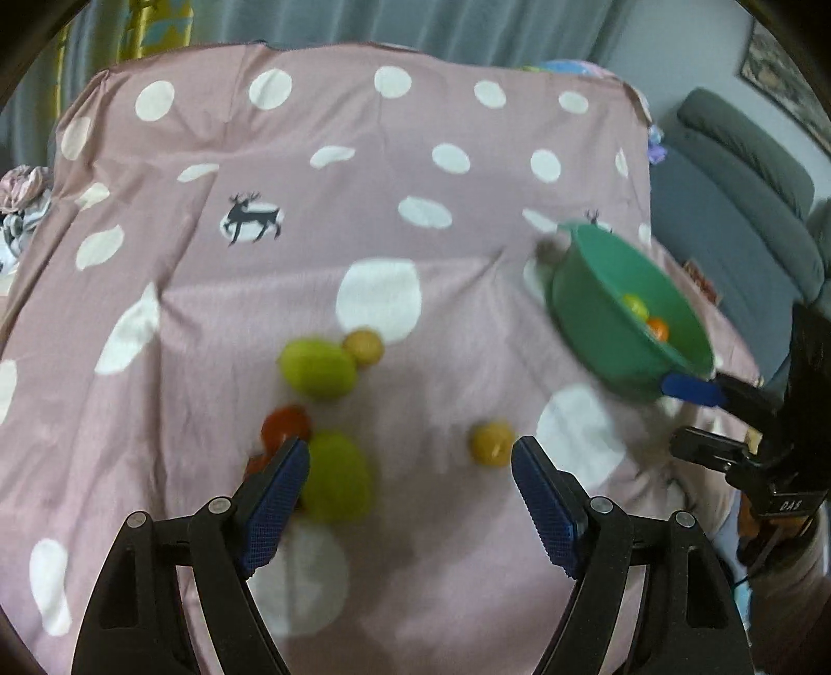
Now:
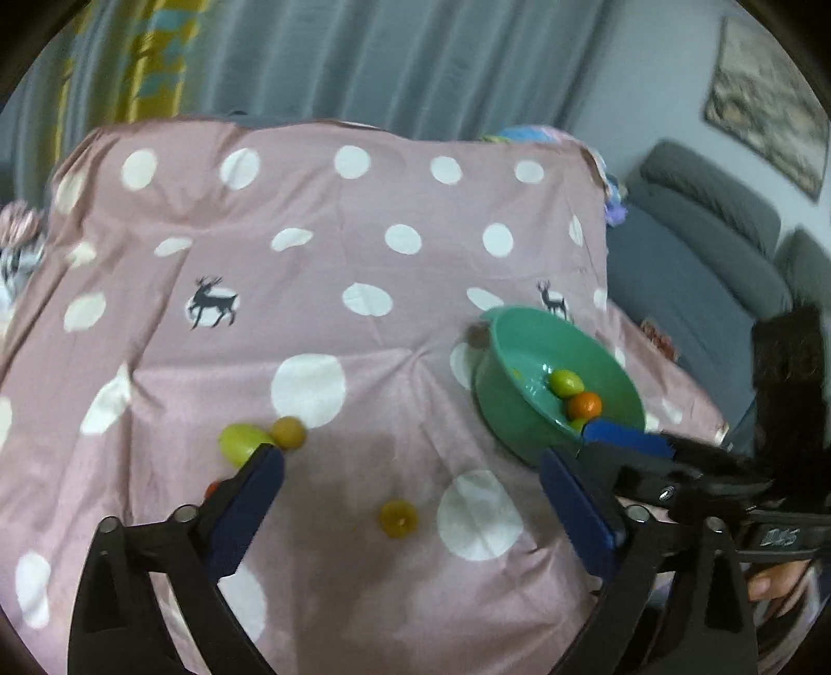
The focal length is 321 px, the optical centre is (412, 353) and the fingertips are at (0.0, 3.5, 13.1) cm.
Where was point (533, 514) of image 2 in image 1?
[632, 438]
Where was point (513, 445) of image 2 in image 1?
[601, 367]
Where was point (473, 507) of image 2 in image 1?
[574, 428]
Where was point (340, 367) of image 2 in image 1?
[414, 273]
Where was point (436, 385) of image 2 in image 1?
[520, 296]
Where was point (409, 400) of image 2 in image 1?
[493, 311]
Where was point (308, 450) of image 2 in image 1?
[387, 365]
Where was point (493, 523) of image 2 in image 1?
[596, 445]
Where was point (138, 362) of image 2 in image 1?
[168, 281]
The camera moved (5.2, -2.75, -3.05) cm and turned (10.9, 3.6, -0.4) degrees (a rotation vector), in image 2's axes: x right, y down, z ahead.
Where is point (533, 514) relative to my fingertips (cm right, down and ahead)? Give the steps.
In image 1: (632, 438)
Lens distortion: too large to triangulate
Depth: about 24.0 cm
Right of the camera: about 10.5 cm
Down from the camera: about 14.0 cm
Offset = (right, down, depth) - fingertips = (10.5, 14.0, 24.0) - (0.0, 3.5, 13.1) = (10.5, 10.5, 10.9) cm
If I closed now, would that point be between the fingertips? no
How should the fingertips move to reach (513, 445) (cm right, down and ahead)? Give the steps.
In image 1: (601, 367)
Lens distortion: too large to triangulate
Depth: about 28.0 cm
Right of the camera: about 9.4 cm
Down from the camera: about 8.5 cm
Offset = (right, down, depth) - fingertips = (9.4, 8.5, 28.0) - (0.0, 3.5, 13.1) = (9.4, 5.0, 14.9) cm
If I closed now, would that point be between the fingertips? no
